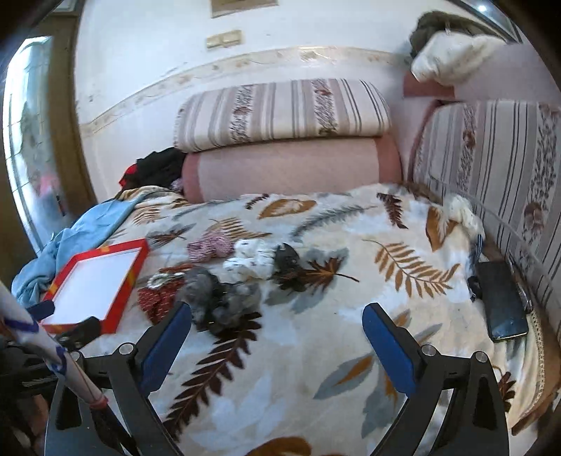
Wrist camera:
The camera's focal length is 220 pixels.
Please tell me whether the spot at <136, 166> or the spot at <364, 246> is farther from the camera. The spot at <136, 166>.
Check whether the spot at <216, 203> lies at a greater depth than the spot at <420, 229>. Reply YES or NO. YES.
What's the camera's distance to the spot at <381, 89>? 70.8 centimetres.
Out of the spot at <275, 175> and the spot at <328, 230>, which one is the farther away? The spot at <275, 175>.
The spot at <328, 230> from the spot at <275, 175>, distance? 33.1 centimetres.
